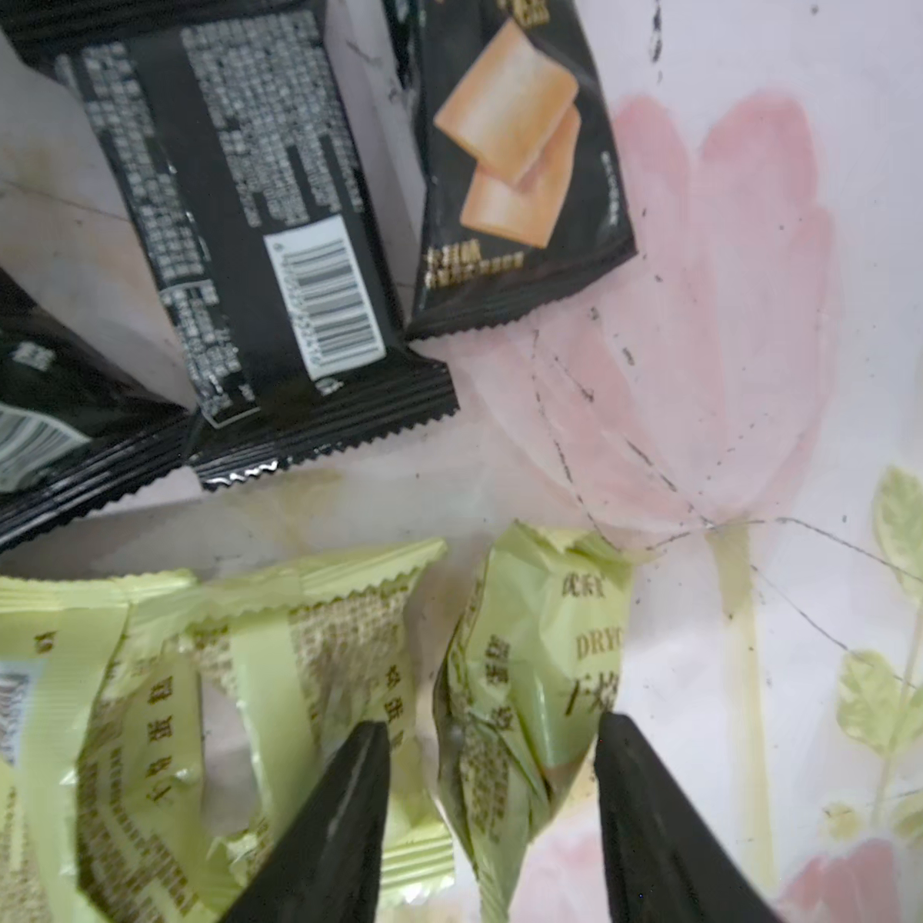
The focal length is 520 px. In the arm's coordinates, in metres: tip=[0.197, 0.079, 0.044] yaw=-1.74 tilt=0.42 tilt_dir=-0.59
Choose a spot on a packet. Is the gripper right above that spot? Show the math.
Packet: pixel (528, 678)
Going straight down, the gripper lands at: (485, 730)
Offset right in the image ≈ 0.007 m
Offset up in the image ≈ 0.011 m
Image right, in the arm's axes = (cos(yaw), sin(yaw)) = (cos(-1.74), sin(-1.74)) = (-0.168, -0.986)
Image up, in the arm's axes = (-sin(yaw), cos(yaw)) = (0.986, -0.168)
Move = offset right · image right + offset up · image up = 0.007 · (-0.168, -0.986) + 0.011 · (0.986, -0.168) = (0.010, -0.009) m
Target = tip + move = (0.197, 0.079) + (0.010, -0.009) = (0.207, 0.070) m
Length of the move = √(0.010² + (-0.009)²) = 0.013 m
Lined up (within 0.02 m)? 0.013 < 0.02, so yes
